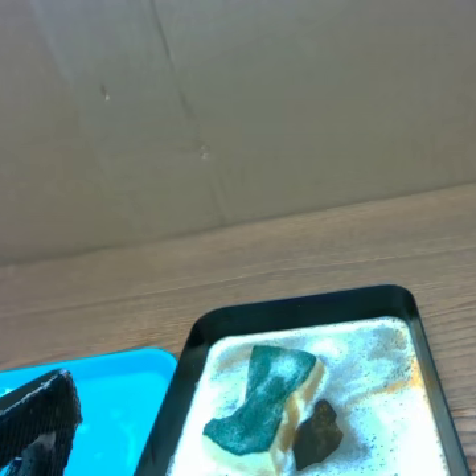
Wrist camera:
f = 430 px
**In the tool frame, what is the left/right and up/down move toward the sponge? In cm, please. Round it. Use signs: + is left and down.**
(+2, +15)

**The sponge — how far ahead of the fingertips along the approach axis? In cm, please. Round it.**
12

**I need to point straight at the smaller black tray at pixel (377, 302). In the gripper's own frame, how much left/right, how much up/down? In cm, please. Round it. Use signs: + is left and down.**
(-8, +13)

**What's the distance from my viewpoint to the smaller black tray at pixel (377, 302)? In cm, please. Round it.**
36

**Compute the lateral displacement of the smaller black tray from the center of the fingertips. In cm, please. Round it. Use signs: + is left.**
-8

